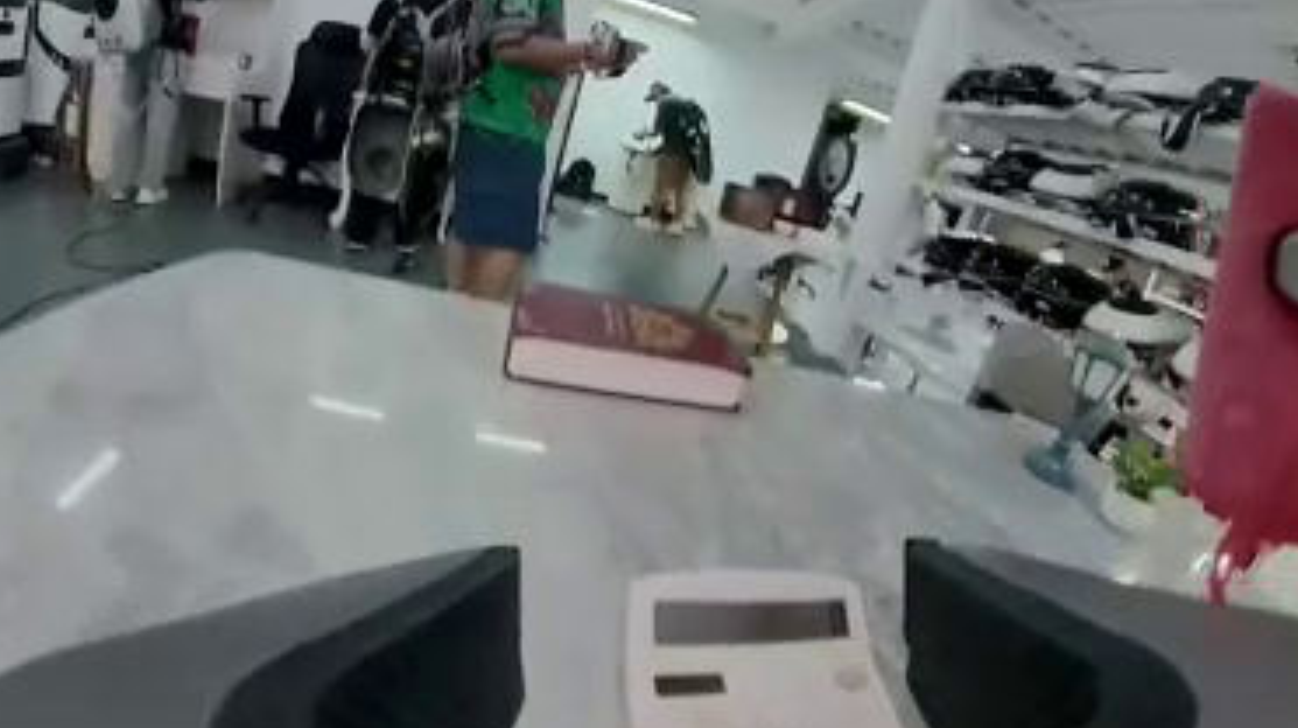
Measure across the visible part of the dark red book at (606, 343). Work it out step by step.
Real size ≈ 21.5 cm
Opposite edges: (508, 327), (746, 366)
Apparent size = √((746 - 508)² + (366 - 327)²) = 241 px
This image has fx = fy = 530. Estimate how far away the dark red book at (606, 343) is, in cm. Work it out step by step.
Depth = focal length × real size / apparent size = 530 × 21.5 / 241 = 47.3 cm
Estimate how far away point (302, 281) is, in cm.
45.2
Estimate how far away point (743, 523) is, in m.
0.34
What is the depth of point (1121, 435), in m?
1.25
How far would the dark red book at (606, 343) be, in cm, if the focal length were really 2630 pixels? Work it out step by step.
Depth = focal length × real size / apparent size = 2630 × 21.5 / 241 = 234.6 cm
